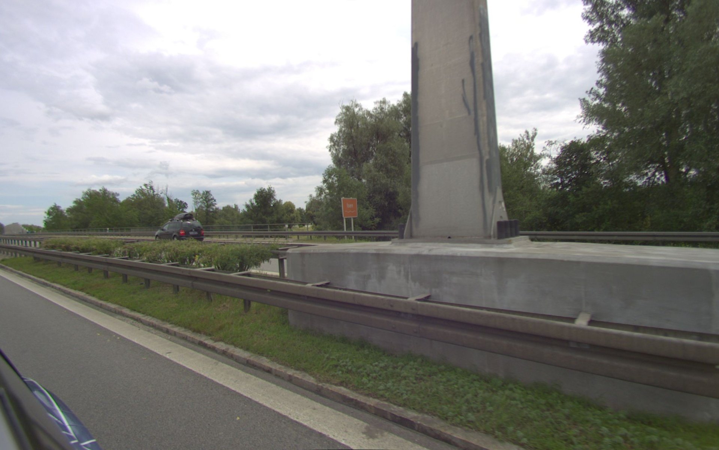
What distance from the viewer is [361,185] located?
101 feet

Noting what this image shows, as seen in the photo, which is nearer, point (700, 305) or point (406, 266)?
point (700, 305)

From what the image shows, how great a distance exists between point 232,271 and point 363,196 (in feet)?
72.0

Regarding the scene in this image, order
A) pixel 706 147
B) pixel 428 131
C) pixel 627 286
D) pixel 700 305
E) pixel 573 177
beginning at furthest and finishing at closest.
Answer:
pixel 573 177 > pixel 706 147 > pixel 428 131 > pixel 627 286 > pixel 700 305

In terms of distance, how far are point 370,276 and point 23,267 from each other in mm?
13603

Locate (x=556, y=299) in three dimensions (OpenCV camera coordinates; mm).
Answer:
(1540, 555, 2836)

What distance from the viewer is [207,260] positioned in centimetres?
703

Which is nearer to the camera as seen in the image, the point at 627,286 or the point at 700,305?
the point at 700,305

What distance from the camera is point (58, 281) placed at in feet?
32.7

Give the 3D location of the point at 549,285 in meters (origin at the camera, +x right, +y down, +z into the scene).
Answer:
(1.51, 0.47, 2.88)

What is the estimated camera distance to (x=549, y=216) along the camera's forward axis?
34.7 meters

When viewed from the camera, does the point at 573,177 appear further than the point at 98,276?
Yes

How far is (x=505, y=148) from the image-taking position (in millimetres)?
36482

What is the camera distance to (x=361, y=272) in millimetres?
9028

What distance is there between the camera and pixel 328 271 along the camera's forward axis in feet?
31.1

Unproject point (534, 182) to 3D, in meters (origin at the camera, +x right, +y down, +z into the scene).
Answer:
(17.59, -3.87, 36.47)

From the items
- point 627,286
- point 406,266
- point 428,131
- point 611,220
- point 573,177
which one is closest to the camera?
point 627,286

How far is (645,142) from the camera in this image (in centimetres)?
2657

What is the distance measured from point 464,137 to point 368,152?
44.7 metres

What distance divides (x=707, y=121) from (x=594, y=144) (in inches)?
333

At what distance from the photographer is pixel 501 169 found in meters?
38.2

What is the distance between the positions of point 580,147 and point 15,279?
38.7m

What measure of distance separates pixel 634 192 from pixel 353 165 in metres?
30.3
